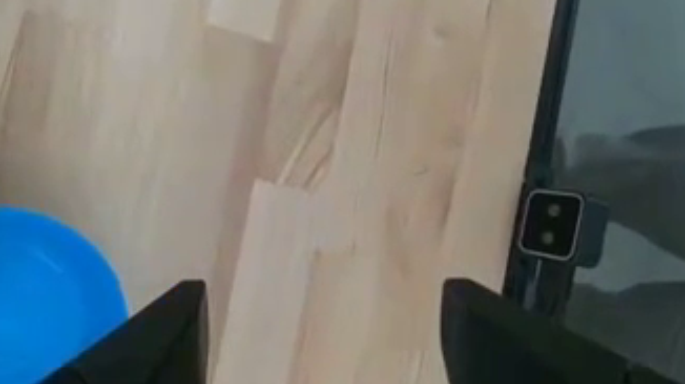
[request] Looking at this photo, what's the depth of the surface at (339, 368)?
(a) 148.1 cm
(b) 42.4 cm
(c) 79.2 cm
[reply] b
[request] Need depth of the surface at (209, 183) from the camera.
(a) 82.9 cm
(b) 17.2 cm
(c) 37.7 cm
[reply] c
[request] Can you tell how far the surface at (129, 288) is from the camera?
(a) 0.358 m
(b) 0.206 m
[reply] a
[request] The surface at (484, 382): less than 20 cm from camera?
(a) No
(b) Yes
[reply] b
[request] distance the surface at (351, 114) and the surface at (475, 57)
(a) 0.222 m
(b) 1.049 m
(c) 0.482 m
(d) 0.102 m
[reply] d
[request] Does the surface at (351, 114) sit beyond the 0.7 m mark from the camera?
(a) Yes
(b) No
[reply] b
